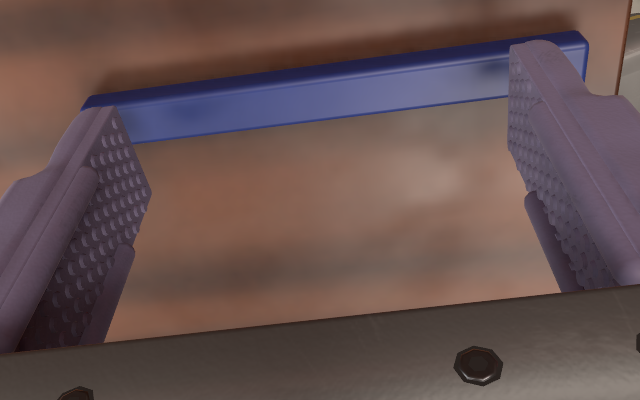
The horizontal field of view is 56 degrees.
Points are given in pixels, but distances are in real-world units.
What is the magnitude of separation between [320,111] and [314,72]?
1.1 centimetres

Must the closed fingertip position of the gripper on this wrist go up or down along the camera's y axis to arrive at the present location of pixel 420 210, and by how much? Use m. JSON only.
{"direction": "down", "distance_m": 0.023}

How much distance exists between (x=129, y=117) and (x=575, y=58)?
12.2 cm

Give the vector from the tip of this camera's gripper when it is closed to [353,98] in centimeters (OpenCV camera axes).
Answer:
(1.0, -0.9, 1.3)

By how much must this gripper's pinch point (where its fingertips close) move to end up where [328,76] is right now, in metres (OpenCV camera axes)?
(0.003, -0.014, 0.010)

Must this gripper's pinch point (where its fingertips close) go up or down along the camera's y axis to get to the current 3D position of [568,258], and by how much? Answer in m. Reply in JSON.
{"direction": "down", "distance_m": 0.030}

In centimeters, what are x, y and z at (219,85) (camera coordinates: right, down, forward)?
(-2.8, -3.2, 16.7)

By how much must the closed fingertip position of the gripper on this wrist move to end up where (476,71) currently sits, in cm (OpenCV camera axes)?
(4.3, -1.5, 0.8)

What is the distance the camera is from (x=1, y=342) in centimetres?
9.1

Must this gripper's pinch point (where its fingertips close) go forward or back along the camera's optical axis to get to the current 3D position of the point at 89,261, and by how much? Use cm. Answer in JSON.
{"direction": "back", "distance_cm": 2.7}

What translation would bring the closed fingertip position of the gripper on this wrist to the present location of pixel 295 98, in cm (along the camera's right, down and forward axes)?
(-0.6, -0.9, 1.3)

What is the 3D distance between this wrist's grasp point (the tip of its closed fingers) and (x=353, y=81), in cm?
1.9

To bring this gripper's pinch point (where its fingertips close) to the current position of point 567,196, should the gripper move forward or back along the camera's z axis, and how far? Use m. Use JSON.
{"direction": "back", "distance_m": 0.044}

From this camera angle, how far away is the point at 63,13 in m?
0.162

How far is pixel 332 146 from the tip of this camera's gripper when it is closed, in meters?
0.035

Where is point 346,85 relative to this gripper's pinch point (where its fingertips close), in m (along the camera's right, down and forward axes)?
(0.008, -0.012, 0.011)

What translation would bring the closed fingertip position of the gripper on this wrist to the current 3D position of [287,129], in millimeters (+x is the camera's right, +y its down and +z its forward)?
(-9, -2, 31)

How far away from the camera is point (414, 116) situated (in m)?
0.180

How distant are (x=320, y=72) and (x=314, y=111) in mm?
11

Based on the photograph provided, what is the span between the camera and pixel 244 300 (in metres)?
0.229
